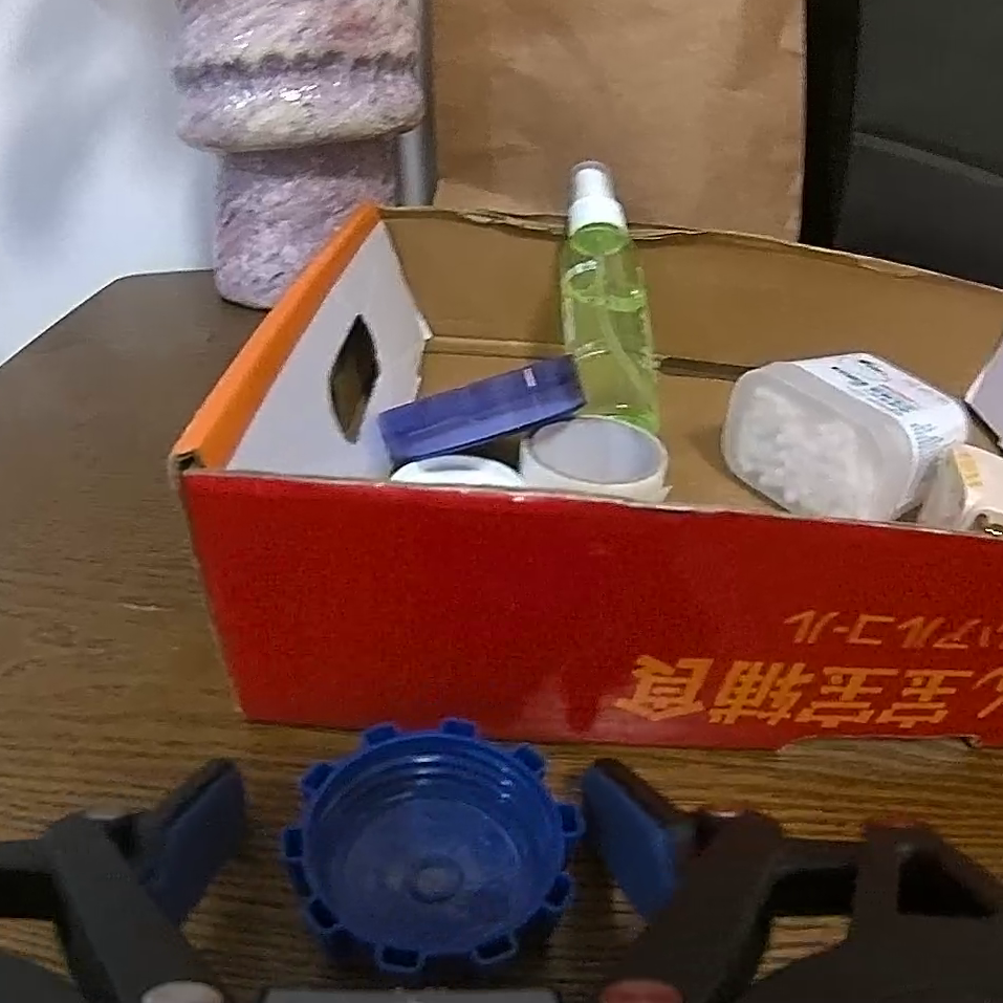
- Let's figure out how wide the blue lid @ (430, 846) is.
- 5.3 cm
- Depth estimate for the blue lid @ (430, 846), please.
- 14.0 cm
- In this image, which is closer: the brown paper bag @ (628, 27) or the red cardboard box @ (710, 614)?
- the red cardboard box
